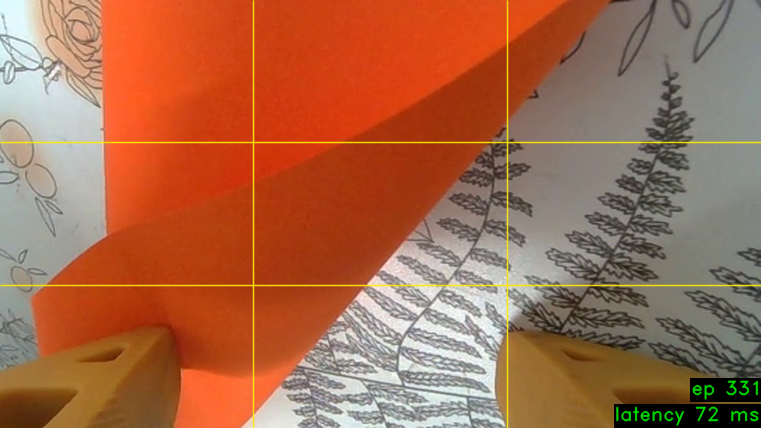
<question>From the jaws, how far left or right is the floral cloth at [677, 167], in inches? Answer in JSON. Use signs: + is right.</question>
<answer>{"right_in": 1.7}</answer>
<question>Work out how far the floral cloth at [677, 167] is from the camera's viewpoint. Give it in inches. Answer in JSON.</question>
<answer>{"estimate_in": 2.8}</answer>
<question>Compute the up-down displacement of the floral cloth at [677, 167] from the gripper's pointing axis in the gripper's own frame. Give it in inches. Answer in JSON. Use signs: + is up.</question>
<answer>{"up_in": 1.5}</answer>
